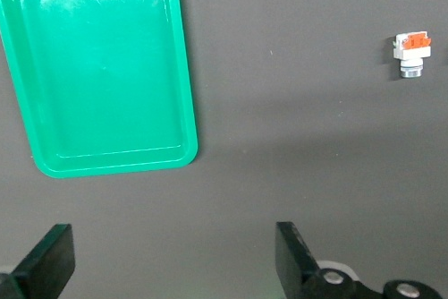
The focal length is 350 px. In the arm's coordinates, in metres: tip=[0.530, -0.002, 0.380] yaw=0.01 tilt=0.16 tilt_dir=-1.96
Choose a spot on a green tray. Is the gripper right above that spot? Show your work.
Green tray: at (97, 56)
Going straight down, the gripper lands at: (206, 95)
Offset right in the picture ≈ -0.168 m
Offset up in the picture ≈ 0.063 m
Picture right, in the arm's axes = (cos(yaw), sin(yaw)) = (cos(0.01), sin(0.01)) = (1.000, 0.010)
Picture up, in the arm's axes = (-sin(yaw), cos(yaw)) = (-0.010, 1.000)
Move = offset right · picture right + offset up · picture up = -0.168 · (1.000, 0.010) + 0.063 · (-0.010, 1.000) = (-0.169, 0.061) m
New position = tip + move = (0.530, -0.002) + (-0.169, 0.061) = (0.361, 0.059) m
Length of the move = √((-0.169)² + 0.061²) = 0.180 m
Lined up (within 0.02 m)? 0.180 ≥ 0.02, so no
